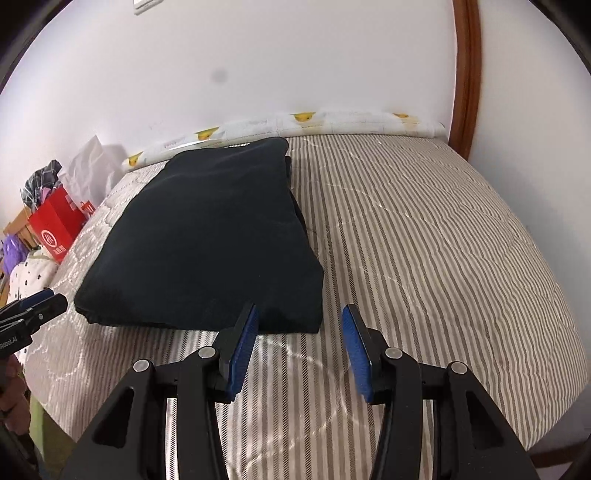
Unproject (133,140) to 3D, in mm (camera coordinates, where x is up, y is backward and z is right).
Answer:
(342, -481, -504)

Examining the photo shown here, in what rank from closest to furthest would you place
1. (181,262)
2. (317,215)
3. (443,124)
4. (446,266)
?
(181,262) → (446,266) → (317,215) → (443,124)

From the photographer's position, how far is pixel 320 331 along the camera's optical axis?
18.1cm

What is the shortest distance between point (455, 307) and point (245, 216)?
0.22 meters

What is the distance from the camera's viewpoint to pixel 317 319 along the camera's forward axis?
13.7cm

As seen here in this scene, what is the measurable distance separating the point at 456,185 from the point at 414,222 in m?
0.16

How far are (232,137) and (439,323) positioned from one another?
53.3 cm

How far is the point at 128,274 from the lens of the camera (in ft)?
0.54

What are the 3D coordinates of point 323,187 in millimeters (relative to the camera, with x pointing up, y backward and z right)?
(97, -320, 32)

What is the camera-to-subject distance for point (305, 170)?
36.0cm

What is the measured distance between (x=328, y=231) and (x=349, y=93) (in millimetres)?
412

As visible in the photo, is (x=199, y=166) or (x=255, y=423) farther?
(x=199, y=166)

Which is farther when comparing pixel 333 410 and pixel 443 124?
pixel 443 124

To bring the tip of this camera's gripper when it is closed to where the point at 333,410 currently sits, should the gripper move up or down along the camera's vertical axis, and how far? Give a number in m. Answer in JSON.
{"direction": "down", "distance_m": 0.077}

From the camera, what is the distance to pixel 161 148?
18.82 inches

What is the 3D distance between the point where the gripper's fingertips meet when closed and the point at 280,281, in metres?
0.03

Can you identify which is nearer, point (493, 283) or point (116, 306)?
point (116, 306)

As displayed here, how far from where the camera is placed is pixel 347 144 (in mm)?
427

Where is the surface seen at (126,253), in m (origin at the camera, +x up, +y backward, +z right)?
(0.001, -0.179, -0.175)

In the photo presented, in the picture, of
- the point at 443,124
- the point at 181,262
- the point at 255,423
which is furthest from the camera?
the point at 443,124

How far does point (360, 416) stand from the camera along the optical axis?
0.13 m

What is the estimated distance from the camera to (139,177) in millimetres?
458

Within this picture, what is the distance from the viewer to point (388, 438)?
0.134 ft

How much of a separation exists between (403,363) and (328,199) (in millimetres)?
255

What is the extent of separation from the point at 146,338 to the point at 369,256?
24.7cm

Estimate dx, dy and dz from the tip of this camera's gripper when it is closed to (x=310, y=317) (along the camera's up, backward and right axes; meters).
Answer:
(-0.003, -0.008, 0.004)

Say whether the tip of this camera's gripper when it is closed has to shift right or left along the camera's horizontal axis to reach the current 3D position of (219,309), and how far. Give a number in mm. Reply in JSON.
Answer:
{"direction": "left", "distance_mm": 56}
